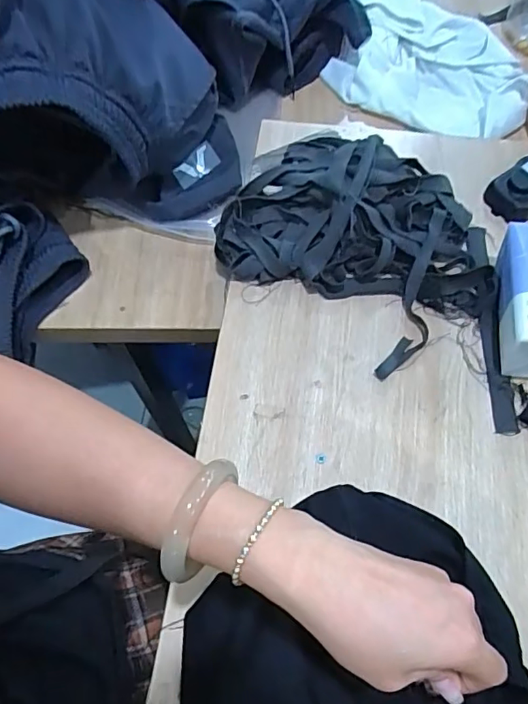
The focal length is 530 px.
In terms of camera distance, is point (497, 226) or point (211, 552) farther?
point (497, 226)

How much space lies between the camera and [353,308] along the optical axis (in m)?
0.477

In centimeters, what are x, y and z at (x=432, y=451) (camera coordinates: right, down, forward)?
(13.4, 8.1, 40.5)

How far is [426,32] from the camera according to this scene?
0.688 metres

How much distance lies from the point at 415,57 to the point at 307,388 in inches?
18.65

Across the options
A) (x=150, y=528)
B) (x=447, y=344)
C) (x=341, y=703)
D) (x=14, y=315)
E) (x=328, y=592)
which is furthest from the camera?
(x=14, y=315)

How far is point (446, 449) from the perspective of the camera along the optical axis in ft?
1.331

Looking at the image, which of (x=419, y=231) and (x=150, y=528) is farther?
(x=419, y=231)

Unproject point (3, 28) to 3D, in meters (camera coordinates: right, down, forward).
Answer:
(-0.189, -0.231, 0.444)

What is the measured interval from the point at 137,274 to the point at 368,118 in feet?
1.082

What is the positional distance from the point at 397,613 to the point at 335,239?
32.8 centimetres

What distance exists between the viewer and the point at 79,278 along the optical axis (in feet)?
1.820

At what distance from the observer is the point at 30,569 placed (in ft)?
1.162

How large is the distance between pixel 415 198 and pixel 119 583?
15.83 inches

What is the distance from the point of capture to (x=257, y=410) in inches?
16.97

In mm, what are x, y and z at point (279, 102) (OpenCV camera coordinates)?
(21, -291, 689)

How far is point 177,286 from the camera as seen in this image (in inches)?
21.82

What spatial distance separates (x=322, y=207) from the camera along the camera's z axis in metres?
0.494

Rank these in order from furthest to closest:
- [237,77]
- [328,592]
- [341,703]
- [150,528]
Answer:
1. [237,77]
2. [341,703]
3. [150,528]
4. [328,592]

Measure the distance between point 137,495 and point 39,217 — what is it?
37.2 cm

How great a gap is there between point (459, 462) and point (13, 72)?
453 mm

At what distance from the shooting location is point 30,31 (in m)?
0.452

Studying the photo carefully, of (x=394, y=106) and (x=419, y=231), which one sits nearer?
(x=419, y=231)
